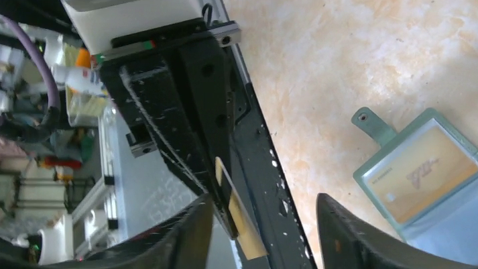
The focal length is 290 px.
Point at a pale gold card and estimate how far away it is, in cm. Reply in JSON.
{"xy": [428, 166], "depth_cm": 26.8}
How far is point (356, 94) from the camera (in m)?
0.34
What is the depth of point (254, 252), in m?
0.19
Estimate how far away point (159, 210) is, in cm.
59.2
